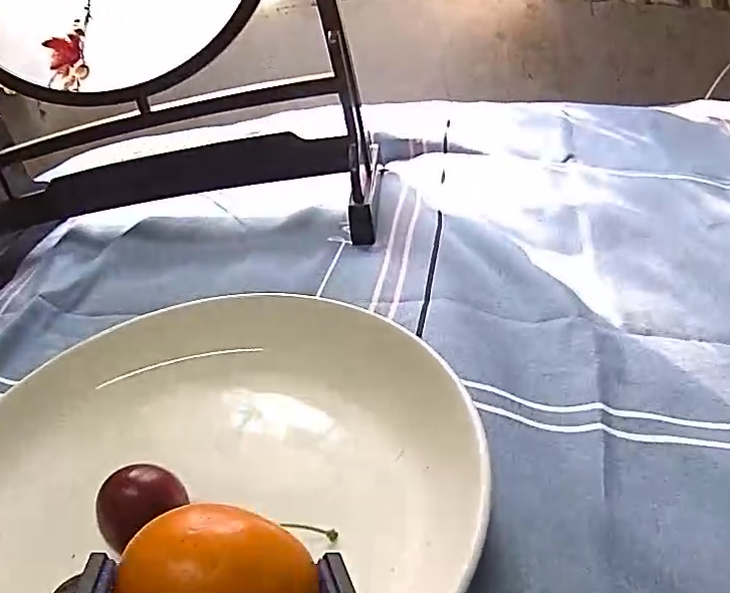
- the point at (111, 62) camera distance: 46.7 cm.
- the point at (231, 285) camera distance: 42.9 cm.
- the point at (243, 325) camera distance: 32.6 cm.
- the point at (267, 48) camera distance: 114.1 cm.
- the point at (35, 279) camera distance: 47.3 cm.
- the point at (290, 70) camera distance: 116.1 cm.
